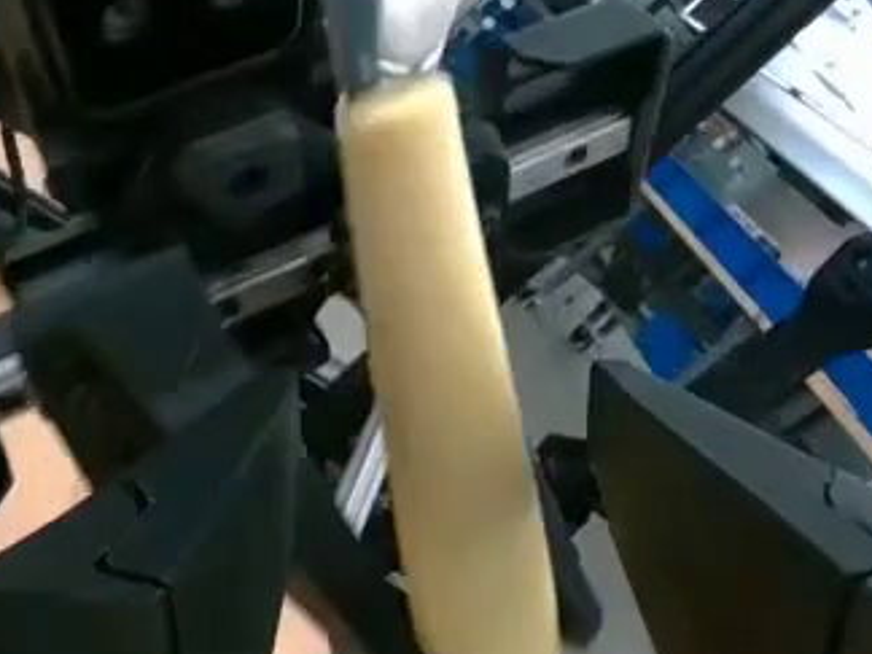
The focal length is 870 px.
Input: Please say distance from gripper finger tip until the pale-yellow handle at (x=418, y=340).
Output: 0.5 inches
